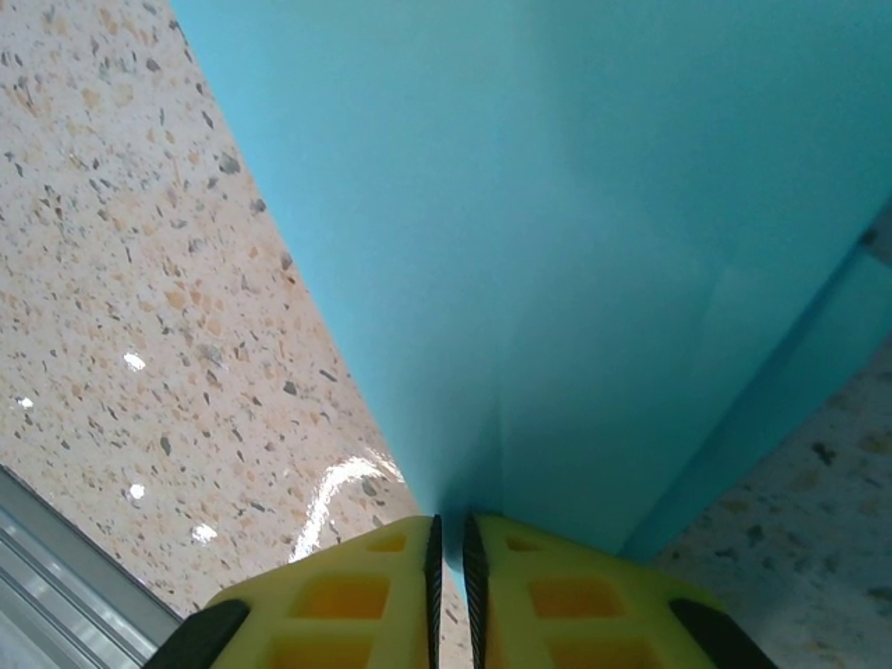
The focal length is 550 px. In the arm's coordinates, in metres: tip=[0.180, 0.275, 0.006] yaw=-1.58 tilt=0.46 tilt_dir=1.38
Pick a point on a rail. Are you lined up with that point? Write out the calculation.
Rail: pixel (57, 586)
Going straight down, the gripper lands at: (456, 541)
Offset right in the image ≈ -0.162 m
Offset up in the image ≈ -0.086 m
Image right, in the arm's axes = (cos(yaw), sin(yaw)) = (cos(-1.58), sin(-1.58)) = (-0.009, -1.000)
Image up, in the arm's axes = (-sin(yaw), cos(yaw)) = (1.000, -0.009)
Move = offset right * image right + offset up * image up = -0.162 * (-0.009, -1.000) + (-0.086) * (1.000, -0.009) = (-0.085, 0.163) m
Target = tip + move = (0.180, 0.275) + (-0.085, 0.163) = (0.095, 0.438) m
Distance to move = sqrt((-0.085)^2 + 0.163^2) = 0.184 m
Lined up (within 0.02 m)? 0.184 >= 0.02, so no
